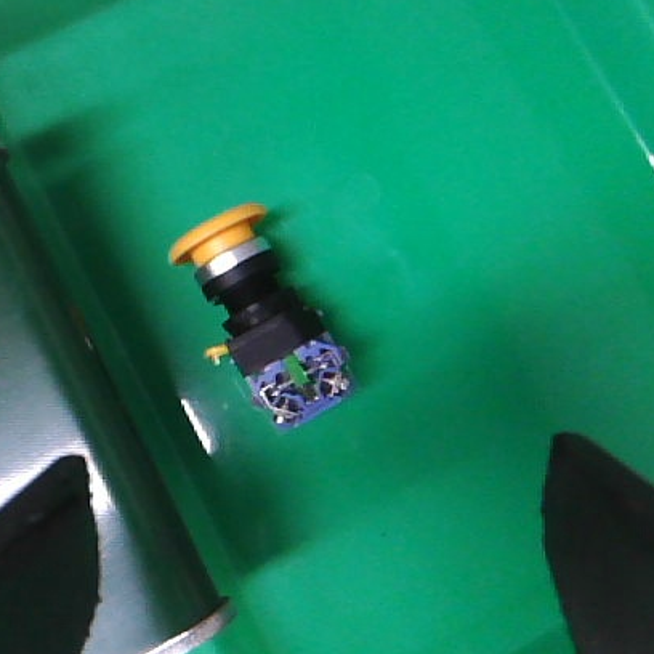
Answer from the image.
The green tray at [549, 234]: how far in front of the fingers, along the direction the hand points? Approximately 7.6 inches.
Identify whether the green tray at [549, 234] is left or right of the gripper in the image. For the green tray at [549, 234], it's right.
